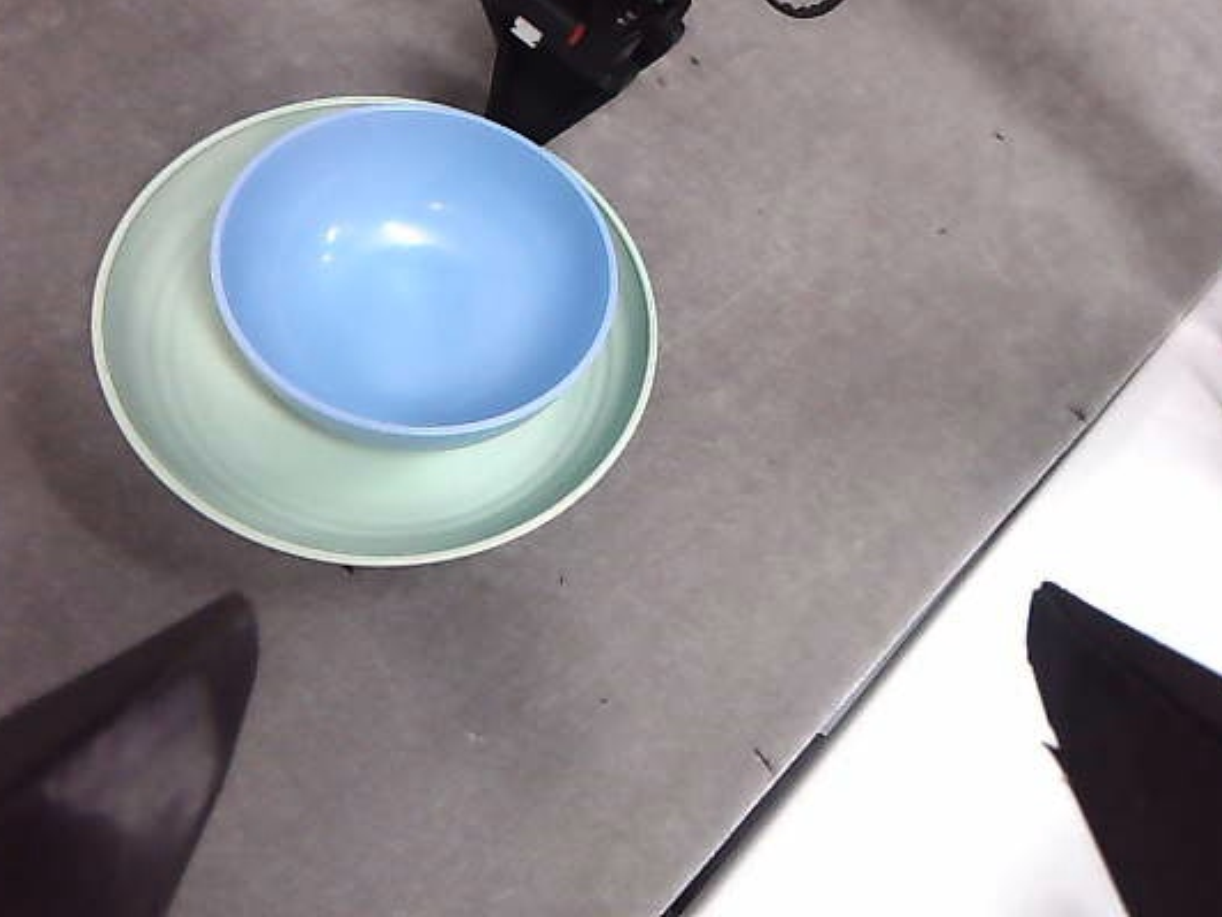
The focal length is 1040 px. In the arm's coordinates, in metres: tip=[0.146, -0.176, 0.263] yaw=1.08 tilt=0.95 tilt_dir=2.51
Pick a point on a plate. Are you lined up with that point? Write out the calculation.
Plate: pixel (196, 435)
Spot straight below the gripper: (493, 890)
Gap right in the picture ≈ -0.110 m
Gap up in the picture ≈ 0.125 m
Picture right, in the arm's axes = (cos(yaw), sin(yaw)) = (cos(1.08), sin(1.08)) = (0.471, 0.882)
Picture up, in the arm's axes = (-sin(yaw), cos(yaw)) = (-0.882, 0.471)
Move = gap right × picture right + gap up × picture up = -0.110 × (0.471, 0.882) + 0.125 × (-0.882, 0.471) = (-0.162, -0.038) m
Target = tip + move = (0.146, -0.176) + (-0.162, -0.038) = (-0.016, -0.214) m
Length of the move = √((-0.162)² + (-0.038)²) = 0.166 m
Lined up (within 0.02 m)? 0.166 ≥ 0.02, so no
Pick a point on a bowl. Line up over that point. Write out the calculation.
Bowl: pixel (410, 263)
Spot straight below the gripper: (493, 890)
Gap right in the picture ≈ -0.052 m
Gap up in the picture ≈ 0.208 m
Picture right, in the arm's axes = (cos(yaw), sin(yaw)) = (cos(1.08), sin(1.08)) = (0.471, 0.882)
Picture up, in the arm's axes = (-sin(yaw), cos(yaw)) = (-0.882, 0.471)
Move = gap right × picture right + gap up × picture up = -0.052 × (0.471, 0.882) + 0.208 × (-0.882, 0.471) = (-0.208, 0.052) m
Target = tip + move = (0.146, -0.176) + (-0.208, 0.052) = (-0.062, -0.124) m
Length of the move = √((-0.208)² + 0.052²) = 0.214 m
Already lined up (within 0.02 m)? 0.214 ≥ 0.02, so no
